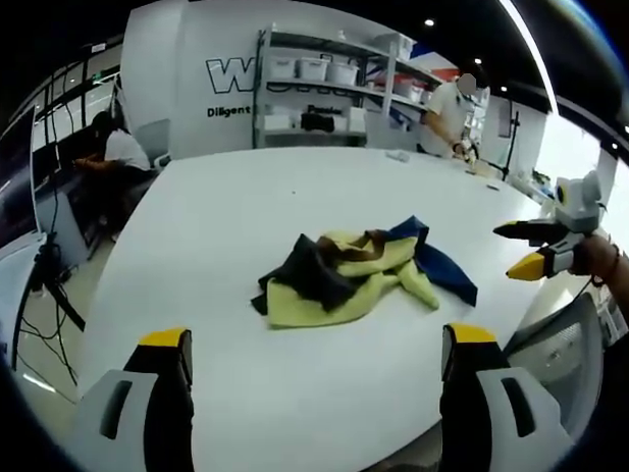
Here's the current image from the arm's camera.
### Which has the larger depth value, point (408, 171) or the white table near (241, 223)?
Point (408, 171).

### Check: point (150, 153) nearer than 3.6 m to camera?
Yes.

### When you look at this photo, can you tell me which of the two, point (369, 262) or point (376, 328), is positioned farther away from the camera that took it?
Point (369, 262).

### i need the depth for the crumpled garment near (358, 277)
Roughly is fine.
Approximately 0.31 m.

